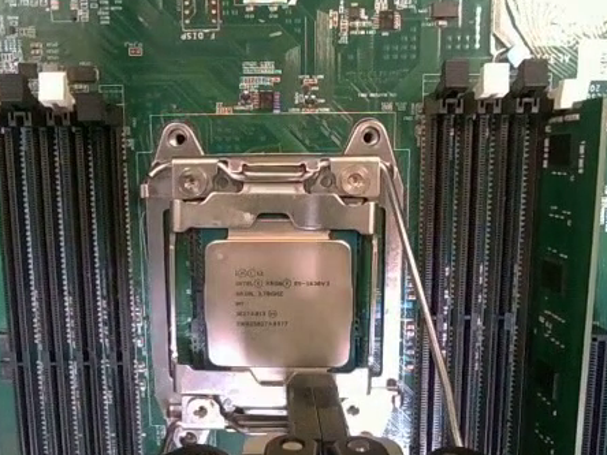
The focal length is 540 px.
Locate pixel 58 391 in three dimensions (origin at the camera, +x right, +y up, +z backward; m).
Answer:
(-0.077, -0.052, -0.163)

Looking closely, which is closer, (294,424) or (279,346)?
(294,424)

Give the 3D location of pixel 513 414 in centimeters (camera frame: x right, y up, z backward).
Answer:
(6.5, -5.8, -16.8)

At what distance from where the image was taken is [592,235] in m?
0.135

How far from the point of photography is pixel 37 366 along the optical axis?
0.532 ft

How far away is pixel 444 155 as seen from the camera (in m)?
0.159

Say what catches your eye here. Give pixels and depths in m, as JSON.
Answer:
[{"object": "cpu", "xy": [280, 302], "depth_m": 0.158}, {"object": "socket", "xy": [272, 178], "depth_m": 0.154}, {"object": "motherboard", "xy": [286, 28], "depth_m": 0.155}, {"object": "thin retention lever", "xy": [429, 327], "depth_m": 0.166}]

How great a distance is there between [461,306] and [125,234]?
103mm

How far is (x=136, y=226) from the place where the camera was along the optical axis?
6.24 inches

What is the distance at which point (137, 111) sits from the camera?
15.5 cm

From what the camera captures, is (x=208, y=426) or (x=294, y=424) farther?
(x=208, y=426)

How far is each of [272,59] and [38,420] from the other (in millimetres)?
133

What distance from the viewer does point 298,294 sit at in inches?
6.20

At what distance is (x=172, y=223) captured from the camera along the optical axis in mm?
154

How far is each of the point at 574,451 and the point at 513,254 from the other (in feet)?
0.180

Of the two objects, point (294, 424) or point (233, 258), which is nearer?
point (294, 424)

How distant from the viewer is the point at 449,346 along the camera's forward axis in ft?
0.546

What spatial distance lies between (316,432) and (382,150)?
0.267ft
